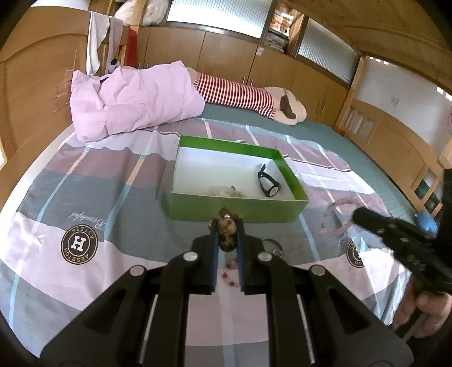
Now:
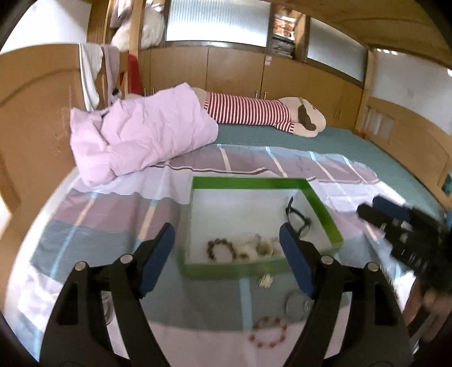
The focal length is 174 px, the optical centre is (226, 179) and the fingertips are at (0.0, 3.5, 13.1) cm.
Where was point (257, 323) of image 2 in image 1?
[229, 262]
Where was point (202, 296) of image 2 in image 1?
[181, 234]
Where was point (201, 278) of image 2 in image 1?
[181, 219]
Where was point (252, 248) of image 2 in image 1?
[228, 194]
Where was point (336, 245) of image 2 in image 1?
[301, 202]
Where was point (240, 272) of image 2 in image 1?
[216, 213]
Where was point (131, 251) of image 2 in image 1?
[120, 193]
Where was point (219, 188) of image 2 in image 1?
[201, 148]
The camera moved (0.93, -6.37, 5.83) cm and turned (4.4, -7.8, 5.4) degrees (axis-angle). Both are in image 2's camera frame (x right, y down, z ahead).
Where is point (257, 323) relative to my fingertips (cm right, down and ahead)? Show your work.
In image 1: (229, 262)
Lens distortion: too large to triangulate
Estimated depth ≈ 19.4 cm
Right of the camera ≈ 4.7 cm
Down from the camera ≈ 21.9 cm
From the fingertips = (right, down, depth) − fingertips = (4.7, 21.9, 19.4) − (0.0, 3.5, 13.1) = (4.7, 18.4, 6.3) cm
Between the fingers? no
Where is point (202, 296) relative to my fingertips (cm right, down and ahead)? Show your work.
In image 1: (181, 234)
Lens distortion: too large to triangulate
Estimated depth ≈ 22.8 cm
Right of the camera ≈ -3.7 cm
Down from the camera ≈ 18.5 cm
From the fingertips = (right, down, depth) − fingertips = (-3.7, 18.5, 22.8) − (0.0, 3.5, 13.1) = (-3.7, 15.0, 9.7) cm
Between the fingers? no
